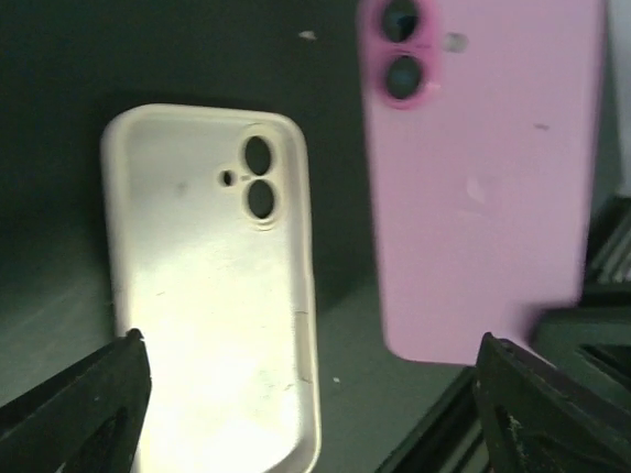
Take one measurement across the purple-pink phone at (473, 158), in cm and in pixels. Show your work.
True size ~ 7.2 cm
Edge pixels: (369, 166), (594, 150)
Size in the image = sqrt((594 - 369)**2 + (166 - 150)**2) = 226 px
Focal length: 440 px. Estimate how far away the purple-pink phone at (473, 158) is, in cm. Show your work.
Depth = focal length * true size / size in the image = 440 * 7.2 / 226 = 14.0 cm
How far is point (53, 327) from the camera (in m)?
0.128
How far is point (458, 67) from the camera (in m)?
0.139
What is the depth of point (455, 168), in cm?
14.8
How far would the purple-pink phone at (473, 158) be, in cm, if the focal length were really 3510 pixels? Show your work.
Depth = focal length * true size / size in the image = 3510 * 7.2 / 226 = 111.8 cm
